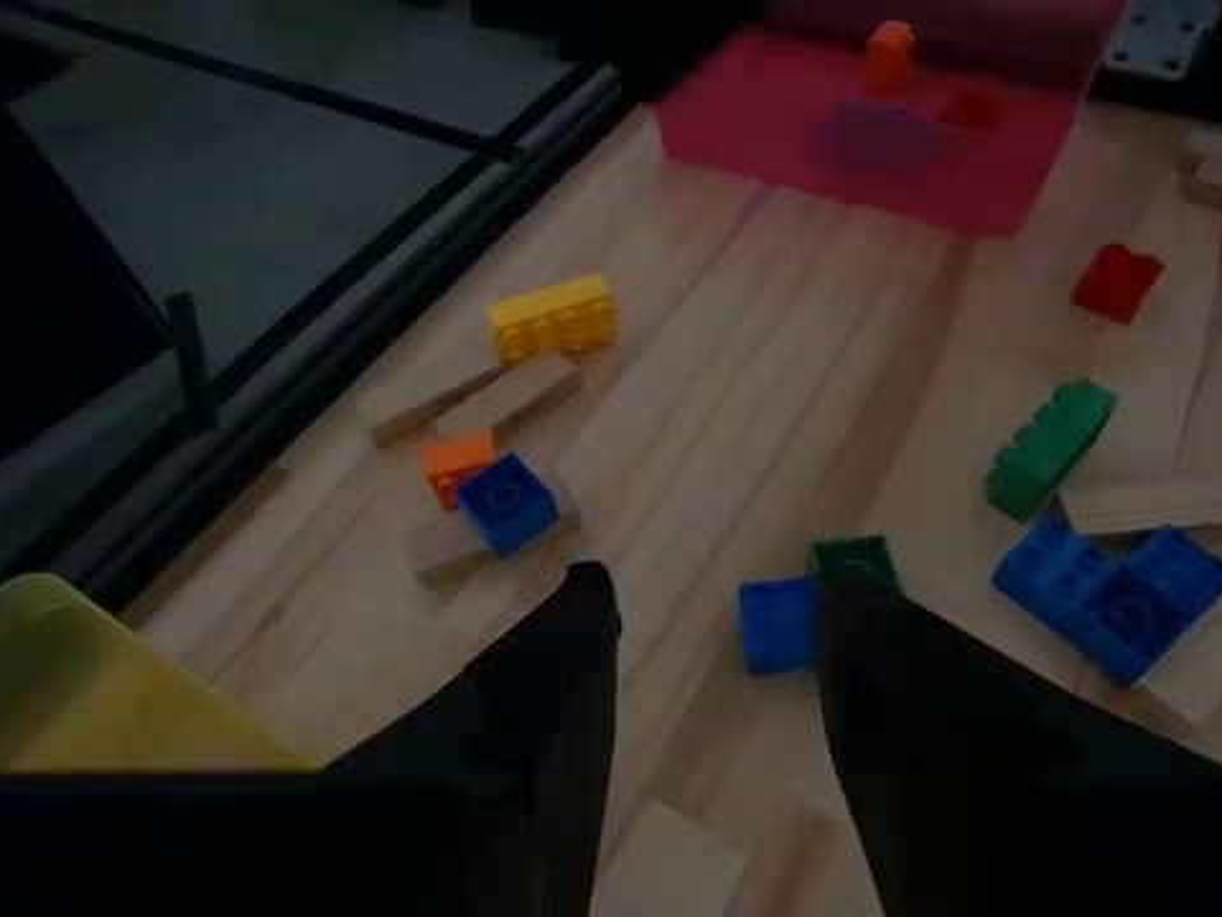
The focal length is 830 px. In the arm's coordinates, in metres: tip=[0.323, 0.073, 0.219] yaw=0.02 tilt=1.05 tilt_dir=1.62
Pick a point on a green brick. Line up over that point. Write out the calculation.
Green brick: pixel (1034, 462)
Where the gripper would land: below the image
Gap right in the image ~ 0.143 m
Gap up in the image ~ 0.168 m
Image right, in the arm's axes = (cos(yaw), sin(yaw)) = (cos(0.02), sin(0.02)) = (1.000, 0.020)
Image up, in the arm's axes = (-sin(yaw), cos(yaw)) = (-0.020, 1.000)
Move = gap right * image right + gap up * image up = 0.143 * (1.000, 0.020) + 0.168 * (-0.020, 1.000) = (0.140, 0.171) m
Target = tip + move = (0.323, 0.073) + (0.140, 0.171) = (0.463, 0.244) m
Distance to move = sqrt(0.140**2 + 0.171**2) = 0.221 m
Lined up before moving (within 0.02 m)? 0.221 >= 0.02, so no
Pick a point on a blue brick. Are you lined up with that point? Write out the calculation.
Blue brick: pixel (507, 500)
Where the gripper would land: below the image
Gap right in the image ~ -0.079 m
Gap up in the image ~ 0.161 m
Image right, in the arm's axes = (cos(yaw), sin(yaw)) = (cos(0.02), sin(0.02)) = (1.000, 0.020)
Image up, in the arm's axes = (-sin(yaw), cos(yaw)) = (-0.020, 1.000)
Move = gap right * image right + gap up * image up = -0.079 * (1.000, 0.020) + 0.161 * (-0.020, 1.000) = (-0.082, 0.159) m
Target = tip + move = (0.323, 0.073) + (-0.082, 0.159) = (0.241, 0.232) m
Distance to move = sqrt((-0.082)**2 + 0.159**2) = 0.179 m
Lined up (within 0.02 m)? 0.179 >= 0.02, so no
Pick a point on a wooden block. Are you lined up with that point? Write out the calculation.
Wooden block: pixel (1118, 508)
Where the gripper would land: below the image
Gap right in the image ~ 0.180 m
Gap up in the image ~ 0.155 m
Image right, in the arm's axes = (cos(yaw), sin(yaw)) = (cos(0.02), sin(0.02)) = (1.000, 0.020)
Image up, in the arm's axes = (-sin(yaw), cos(yaw)) = (-0.020, 1.000)
Move = gap right * image right + gap up * image up = 0.180 * (1.000, 0.020) + 0.155 * (-0.020, 1.000) = (0.177, 0.159) m
Target = tip + move = (0.323, 0.073) + (0.177, 0.159) = (0.500, 0.232) m
Distance to move = sqrt(0.177**2 + 0.159**2) = 0.238 m
Lined up (within 0.02 m)? 0.238 >= 0.02, so no
